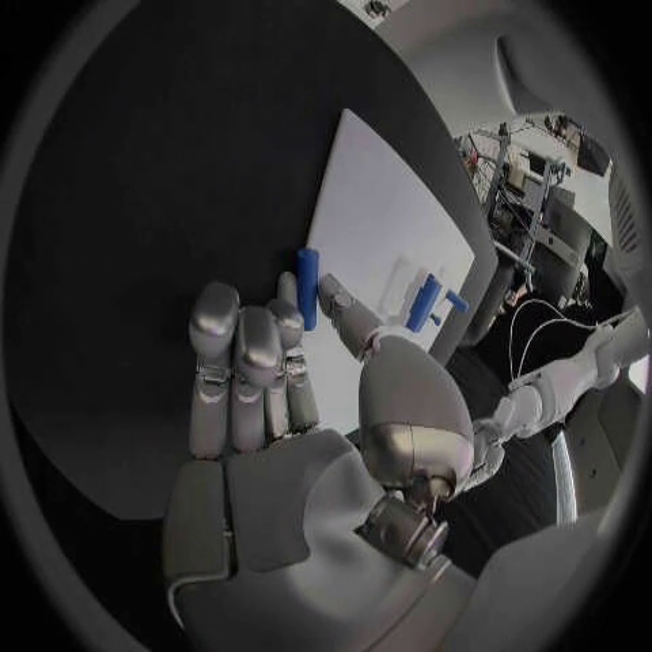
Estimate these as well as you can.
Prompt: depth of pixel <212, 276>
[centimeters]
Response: around 10.7 cm

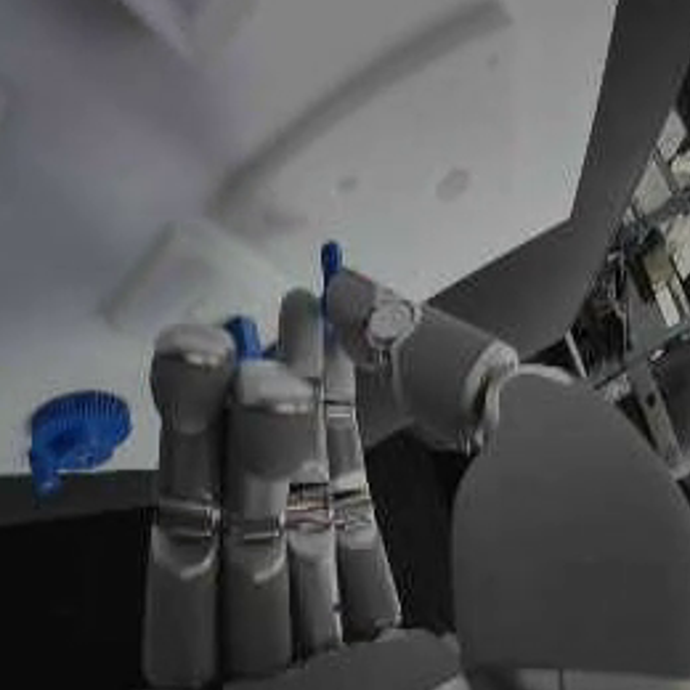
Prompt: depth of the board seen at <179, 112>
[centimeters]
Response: around 9.5 cm

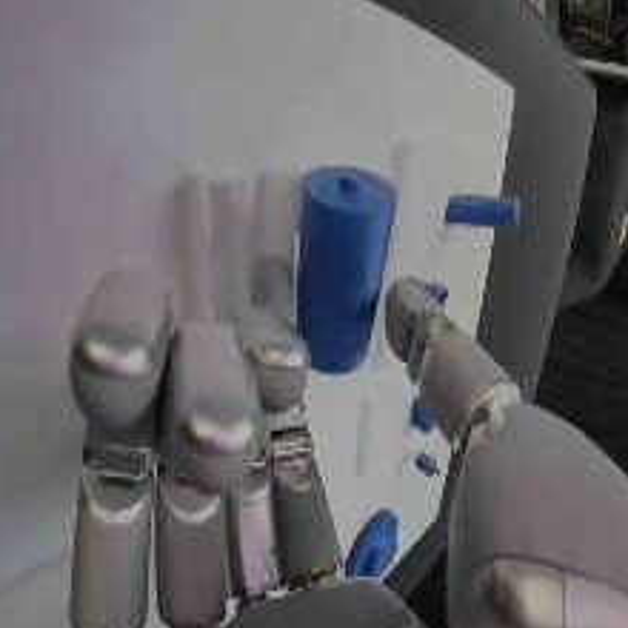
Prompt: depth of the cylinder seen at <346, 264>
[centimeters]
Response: around 13.3 cm

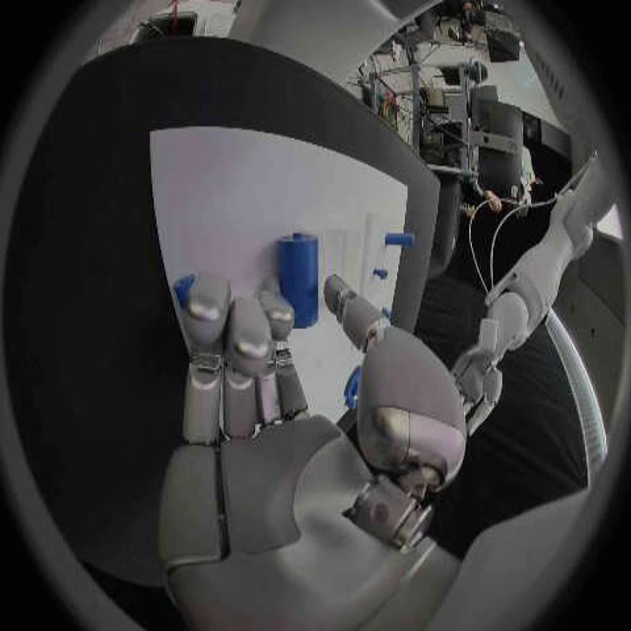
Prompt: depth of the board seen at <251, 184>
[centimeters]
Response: around 11.1 cm

